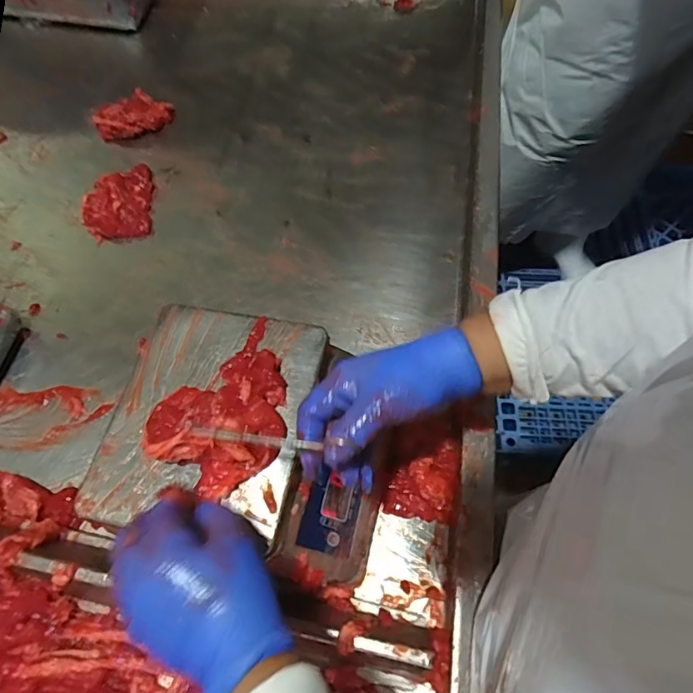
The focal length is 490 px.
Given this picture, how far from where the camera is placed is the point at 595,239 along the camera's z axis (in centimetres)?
132.5

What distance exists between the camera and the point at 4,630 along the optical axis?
455mm

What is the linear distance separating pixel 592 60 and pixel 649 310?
1.883 ft

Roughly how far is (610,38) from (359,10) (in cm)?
46.0

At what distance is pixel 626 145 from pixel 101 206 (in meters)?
0.93

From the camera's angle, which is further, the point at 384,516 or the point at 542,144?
the point at 542,144

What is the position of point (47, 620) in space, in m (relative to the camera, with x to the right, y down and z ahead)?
(-0.284, 0.261, 0.467)

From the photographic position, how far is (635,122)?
0.85 meters

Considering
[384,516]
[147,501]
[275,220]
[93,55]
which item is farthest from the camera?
[93,55]

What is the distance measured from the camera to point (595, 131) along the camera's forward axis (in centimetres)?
83.0

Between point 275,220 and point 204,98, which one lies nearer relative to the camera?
point 275,220

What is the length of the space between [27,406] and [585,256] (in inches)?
49.80

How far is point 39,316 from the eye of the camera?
68.3cm

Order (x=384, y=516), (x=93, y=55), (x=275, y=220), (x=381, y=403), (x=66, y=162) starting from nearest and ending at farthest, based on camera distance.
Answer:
(x=381, y=403), (x=384, y=516), (x=275, y=220), (x=66, y=162), (x=93, y=55)

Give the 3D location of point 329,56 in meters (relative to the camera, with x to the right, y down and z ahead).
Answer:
(-0.032, -0.536, 0.907)

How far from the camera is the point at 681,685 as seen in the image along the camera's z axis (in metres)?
0.16

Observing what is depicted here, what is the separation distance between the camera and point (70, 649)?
1.533 feet

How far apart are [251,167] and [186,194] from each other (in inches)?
4.41

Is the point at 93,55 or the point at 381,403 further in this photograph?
the point at 93,55

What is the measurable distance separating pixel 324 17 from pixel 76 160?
0.53 meters

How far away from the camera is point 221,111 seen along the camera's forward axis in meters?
0.85

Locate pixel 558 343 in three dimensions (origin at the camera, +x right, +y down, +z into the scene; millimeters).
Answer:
(155, -2, 359)

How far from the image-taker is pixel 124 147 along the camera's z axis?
32.86 inches
